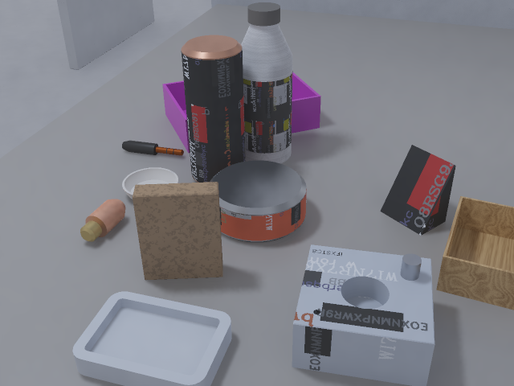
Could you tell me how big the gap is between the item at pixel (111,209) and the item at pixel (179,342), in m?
0.081 metres
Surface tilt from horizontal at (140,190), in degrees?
0 degrees
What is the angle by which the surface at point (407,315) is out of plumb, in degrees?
90 degrees
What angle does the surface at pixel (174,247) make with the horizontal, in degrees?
90 degrees
